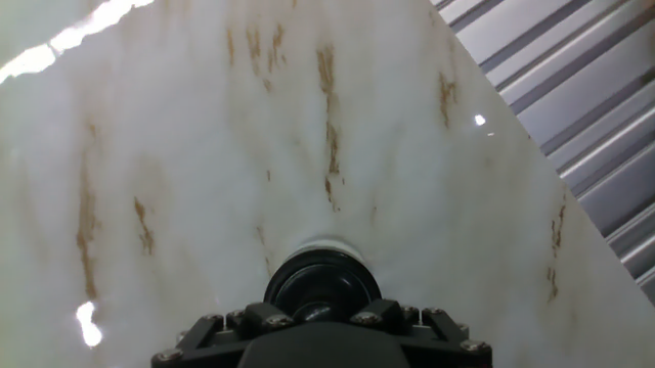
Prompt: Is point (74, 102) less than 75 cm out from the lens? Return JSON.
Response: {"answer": true}

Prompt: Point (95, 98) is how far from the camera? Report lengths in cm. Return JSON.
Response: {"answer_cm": 36.3}

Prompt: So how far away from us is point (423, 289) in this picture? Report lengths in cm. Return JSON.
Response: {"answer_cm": 35.8}

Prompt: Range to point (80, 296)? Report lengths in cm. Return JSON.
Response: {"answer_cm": 35.6}

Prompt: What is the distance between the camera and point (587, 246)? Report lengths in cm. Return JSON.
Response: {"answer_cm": 36.1}

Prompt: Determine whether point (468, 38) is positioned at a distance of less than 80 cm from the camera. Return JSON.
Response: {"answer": true}

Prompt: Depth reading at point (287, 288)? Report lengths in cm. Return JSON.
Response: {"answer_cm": 24.3}

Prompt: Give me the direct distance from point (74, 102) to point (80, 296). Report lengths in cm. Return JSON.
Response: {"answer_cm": 15.0}

